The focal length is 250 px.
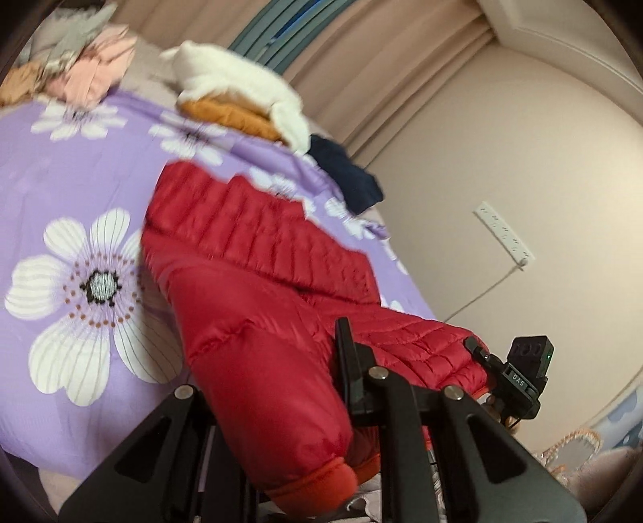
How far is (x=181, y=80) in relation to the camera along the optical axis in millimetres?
443

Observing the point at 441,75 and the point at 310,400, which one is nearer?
the point at 310,400

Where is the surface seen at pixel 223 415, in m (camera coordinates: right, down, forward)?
(-0.031, 0.047, 0.061)

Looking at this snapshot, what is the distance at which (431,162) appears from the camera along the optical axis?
1310 mm

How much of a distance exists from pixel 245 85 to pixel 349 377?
0.72 m

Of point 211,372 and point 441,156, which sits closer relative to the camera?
point 211,372

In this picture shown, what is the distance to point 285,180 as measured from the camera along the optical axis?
0.71m

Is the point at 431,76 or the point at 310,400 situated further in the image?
the point at 431,76

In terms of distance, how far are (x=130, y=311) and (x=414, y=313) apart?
2.211 feet

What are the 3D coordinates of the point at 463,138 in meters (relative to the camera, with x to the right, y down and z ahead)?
(0.847, -0.752, 1.170)

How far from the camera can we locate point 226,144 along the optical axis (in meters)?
0.56

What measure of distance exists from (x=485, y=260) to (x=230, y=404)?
1.22 meters

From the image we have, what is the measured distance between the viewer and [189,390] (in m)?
0.07

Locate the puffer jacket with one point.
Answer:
(257, 258)

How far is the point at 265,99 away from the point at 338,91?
2.881 feet

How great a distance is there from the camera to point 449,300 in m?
1.07

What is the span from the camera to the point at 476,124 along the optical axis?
3.634 feet

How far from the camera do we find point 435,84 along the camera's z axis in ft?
4.16
